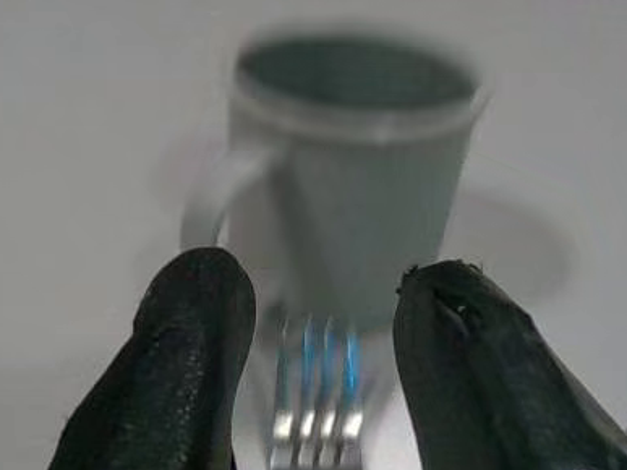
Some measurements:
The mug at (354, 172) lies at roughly 7.0 inches from the camera.
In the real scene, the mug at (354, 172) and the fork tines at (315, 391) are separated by 2.4 inches, point to point.
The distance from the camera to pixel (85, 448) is 2.4 inches.
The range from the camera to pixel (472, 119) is 7.8 inches.
